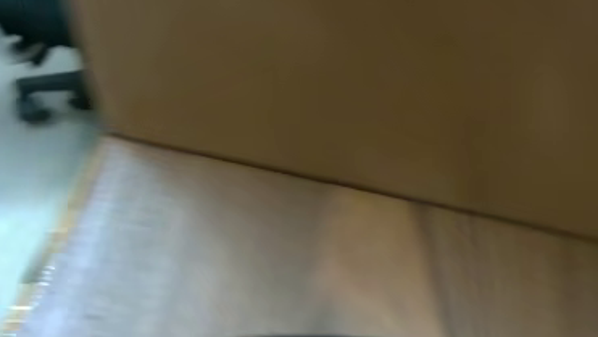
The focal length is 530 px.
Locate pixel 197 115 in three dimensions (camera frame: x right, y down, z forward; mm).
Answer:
(-56, -30, 314)

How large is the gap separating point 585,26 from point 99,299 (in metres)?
0.273

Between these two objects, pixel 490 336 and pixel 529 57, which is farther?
pixel 490 336

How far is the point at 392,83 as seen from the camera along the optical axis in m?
0.259

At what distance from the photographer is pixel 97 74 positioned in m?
0.306

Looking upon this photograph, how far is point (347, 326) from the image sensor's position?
11.26 inches

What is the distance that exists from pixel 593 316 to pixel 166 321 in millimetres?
250

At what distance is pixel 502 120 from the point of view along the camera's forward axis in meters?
0.260

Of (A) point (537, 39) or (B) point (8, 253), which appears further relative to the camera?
(B) point (8, 253)

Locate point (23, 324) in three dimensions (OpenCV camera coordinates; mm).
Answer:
(-139, 81, 284)

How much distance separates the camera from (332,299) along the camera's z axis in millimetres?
295

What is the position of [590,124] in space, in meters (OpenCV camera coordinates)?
(0.147, -0.023, 0.247)

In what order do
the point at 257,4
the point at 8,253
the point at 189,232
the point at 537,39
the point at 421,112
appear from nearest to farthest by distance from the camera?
the point at 537,39
the point at 257,4
the point at 421,112
the point at 189,232
the point at 8,253

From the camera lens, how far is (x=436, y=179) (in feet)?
1.020

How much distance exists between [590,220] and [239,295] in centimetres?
22.0

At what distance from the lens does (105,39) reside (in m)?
0.283

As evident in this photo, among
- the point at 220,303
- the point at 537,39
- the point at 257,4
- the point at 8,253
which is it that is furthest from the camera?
the point at 8,253

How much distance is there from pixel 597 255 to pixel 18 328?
0.339 m

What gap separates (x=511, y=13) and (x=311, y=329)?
188 millimetres

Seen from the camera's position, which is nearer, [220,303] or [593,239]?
[220,303]

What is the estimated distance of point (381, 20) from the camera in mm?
233

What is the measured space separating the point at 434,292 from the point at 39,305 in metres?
0.214

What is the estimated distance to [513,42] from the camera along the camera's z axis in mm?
223
